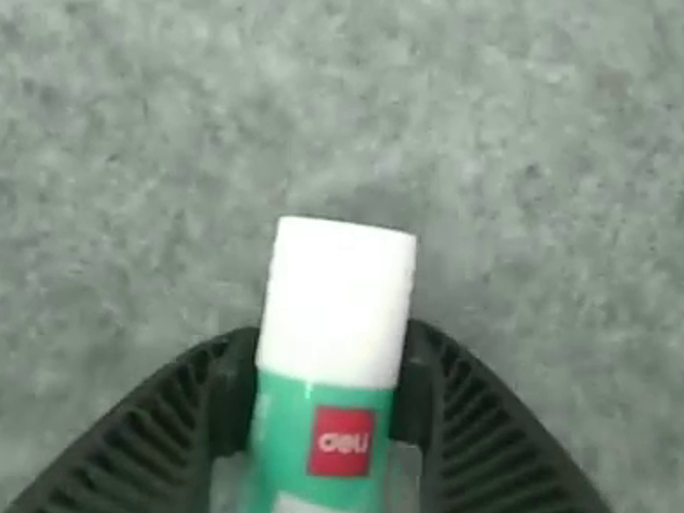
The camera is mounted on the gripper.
How far off is the green glue stick seen at (341, 277) from whoever took this picture, in centimetres?
Answer: Roughly 10.4 cm
How far off is the point at (101, 2) from whoever took this picture, in centimetres?
Answer: Roughly 12.1 cm
How far off is the point at (536, 210) from whoever took this picture, in centimetres?
Answer: Roughly 12.8 cm
How far off is the point at (526, 207) from whoever took this picture, in centimetres?
Answer: Roughly 12.7 cm
